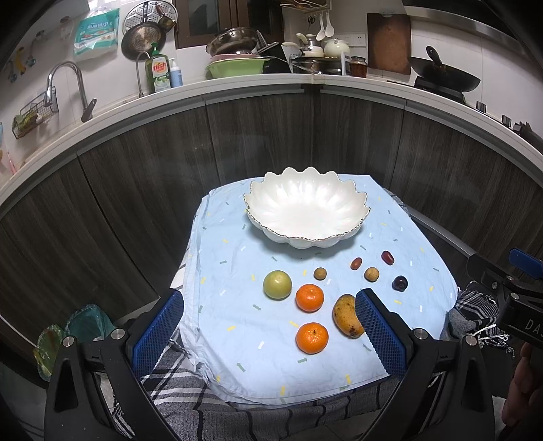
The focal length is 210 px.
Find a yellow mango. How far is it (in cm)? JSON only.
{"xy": [347, 321], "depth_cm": 26.9}
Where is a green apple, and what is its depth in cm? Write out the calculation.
Pixel: (277, 284)
Opposite edges: (277, 270), (277, 300)
Size in the image = 300 - 270 = 30 px
True size ≈ 4.9 cm
Distance from the camera = focal length × true size / size in the image = 210 × 4.9 / 30 = 34.3 cm
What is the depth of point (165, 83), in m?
0.697
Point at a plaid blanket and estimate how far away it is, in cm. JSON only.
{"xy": [190, 389], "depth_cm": 19.3}
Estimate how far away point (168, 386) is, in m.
0.193
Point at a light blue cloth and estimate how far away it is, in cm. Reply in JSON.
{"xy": [237, 339], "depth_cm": 28.9}
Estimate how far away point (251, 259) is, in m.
0.413
